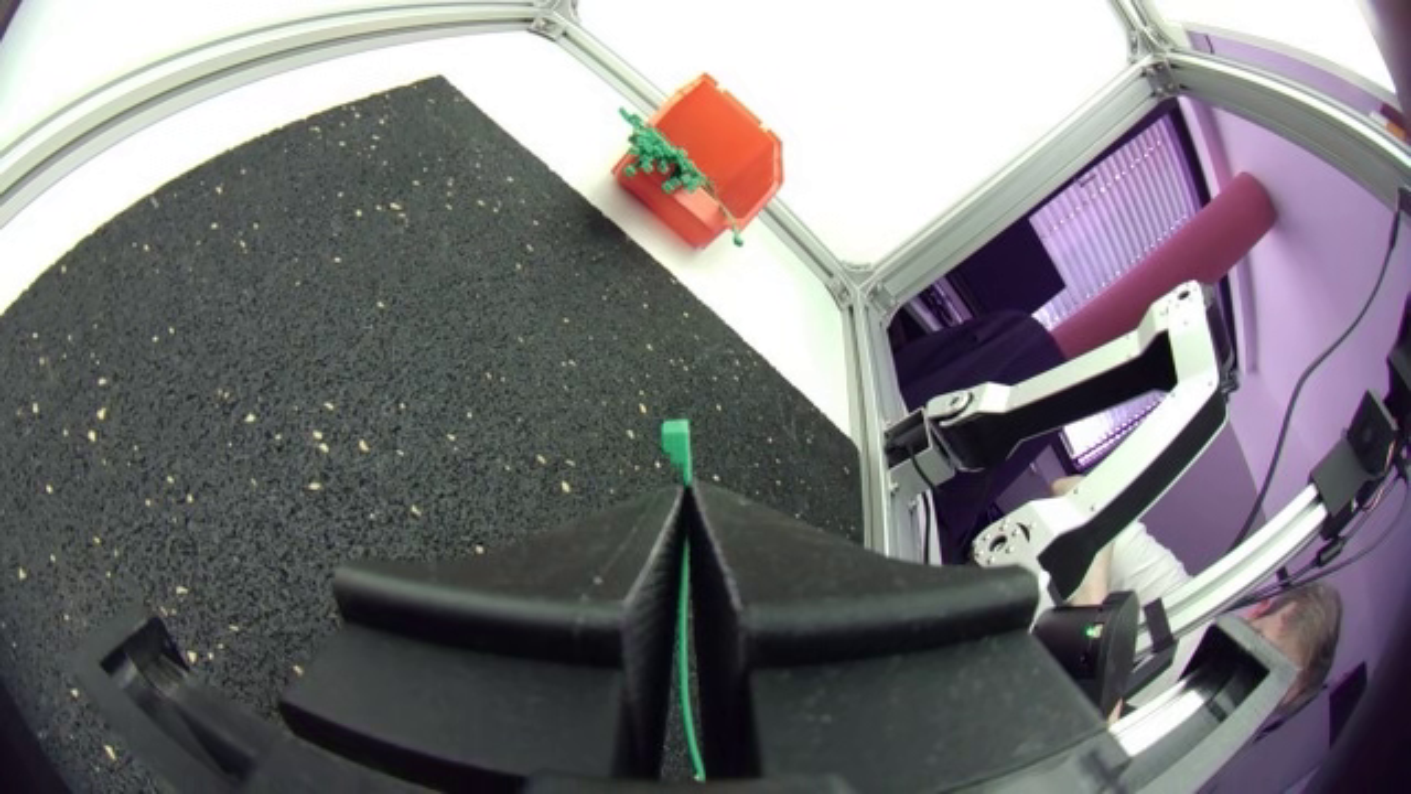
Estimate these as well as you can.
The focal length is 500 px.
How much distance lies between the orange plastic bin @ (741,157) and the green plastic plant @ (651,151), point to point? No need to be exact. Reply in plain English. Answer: About 30 cm.
